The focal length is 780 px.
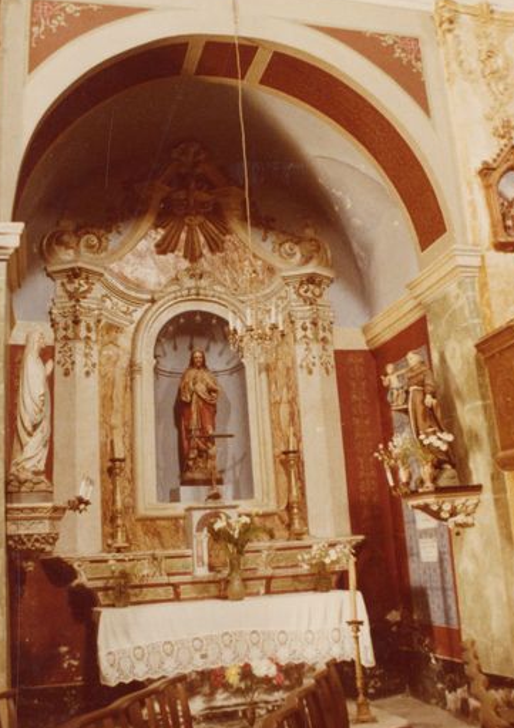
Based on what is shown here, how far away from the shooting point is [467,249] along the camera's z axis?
626 cm

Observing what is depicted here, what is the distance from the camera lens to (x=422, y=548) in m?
7.28

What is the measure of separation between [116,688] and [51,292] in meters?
3.86

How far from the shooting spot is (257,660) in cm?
606

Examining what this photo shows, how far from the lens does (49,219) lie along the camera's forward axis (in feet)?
26.8

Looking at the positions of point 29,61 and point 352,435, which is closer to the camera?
point 29,61

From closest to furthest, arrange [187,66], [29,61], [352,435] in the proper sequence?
[29,61], [187,66], [352,435]

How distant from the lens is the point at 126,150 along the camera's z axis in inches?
330

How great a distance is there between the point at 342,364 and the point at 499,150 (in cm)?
277

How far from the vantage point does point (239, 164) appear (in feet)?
29.4

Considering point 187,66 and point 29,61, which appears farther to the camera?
point 187,66

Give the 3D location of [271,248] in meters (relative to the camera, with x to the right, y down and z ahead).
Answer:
(0.16, -1.28, 8.74)

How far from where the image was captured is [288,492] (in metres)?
7.91

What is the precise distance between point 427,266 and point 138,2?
10.4 ft

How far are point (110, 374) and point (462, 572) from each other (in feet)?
12.7

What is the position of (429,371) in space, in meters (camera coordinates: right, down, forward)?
(1.36, 0.07, 6.19)

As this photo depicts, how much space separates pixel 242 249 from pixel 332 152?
4.66ft

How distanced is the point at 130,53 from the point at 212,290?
2.74m

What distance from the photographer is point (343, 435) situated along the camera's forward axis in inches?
325

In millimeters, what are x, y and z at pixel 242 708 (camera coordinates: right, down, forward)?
(-119, 2892, 6367)

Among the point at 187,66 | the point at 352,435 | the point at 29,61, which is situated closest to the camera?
the point at 29,61

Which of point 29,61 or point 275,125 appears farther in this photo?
point 275,125

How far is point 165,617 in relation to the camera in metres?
6.16
